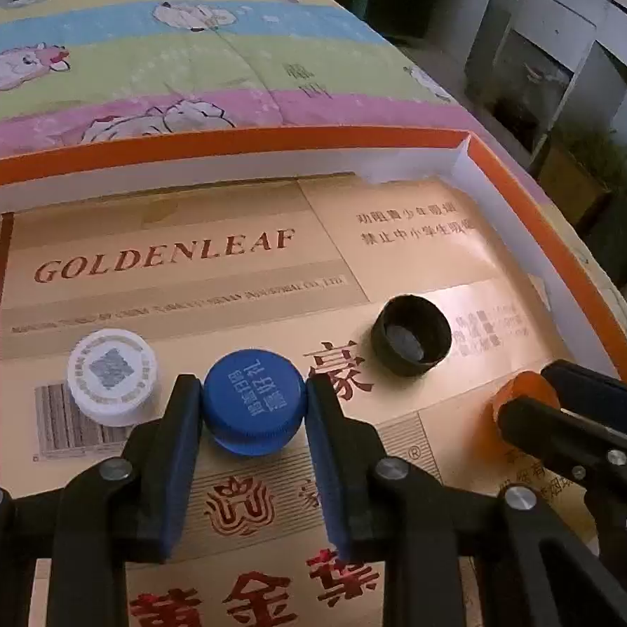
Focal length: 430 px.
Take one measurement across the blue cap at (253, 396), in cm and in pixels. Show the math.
Physical size ≈ 3.1 cm
Opposite edges: (253, 349), (253, 455)
Apparent size = 455 - 349 = 106 px
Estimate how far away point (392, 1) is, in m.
1.733
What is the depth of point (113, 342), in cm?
13.1
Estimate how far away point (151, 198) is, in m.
0.198
